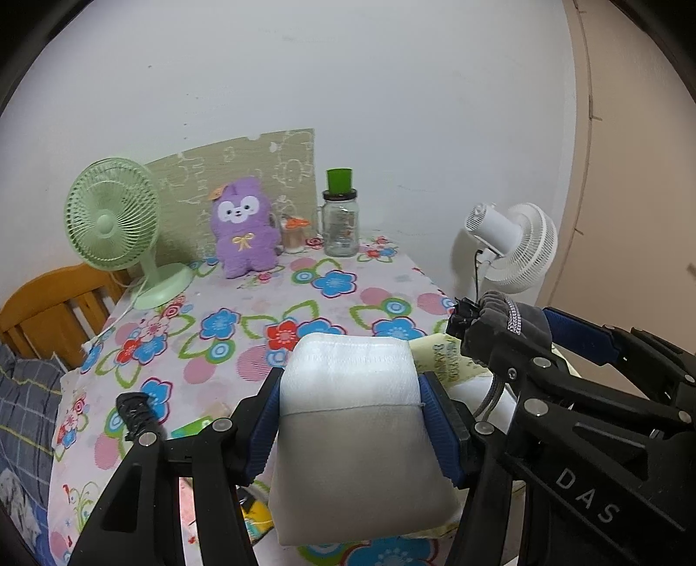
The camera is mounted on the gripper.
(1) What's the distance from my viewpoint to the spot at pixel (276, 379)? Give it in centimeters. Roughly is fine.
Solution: 10 centimeters.
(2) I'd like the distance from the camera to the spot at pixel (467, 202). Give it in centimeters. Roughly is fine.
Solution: 76 centimeters.
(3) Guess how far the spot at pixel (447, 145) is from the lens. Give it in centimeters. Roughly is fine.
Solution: 63 centimeters.
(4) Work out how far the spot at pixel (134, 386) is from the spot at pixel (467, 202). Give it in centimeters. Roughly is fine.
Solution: 96 centimeters.
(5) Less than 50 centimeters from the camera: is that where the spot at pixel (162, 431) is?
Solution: Yes.
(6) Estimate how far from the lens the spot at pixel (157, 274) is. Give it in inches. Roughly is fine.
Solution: 19 inches.
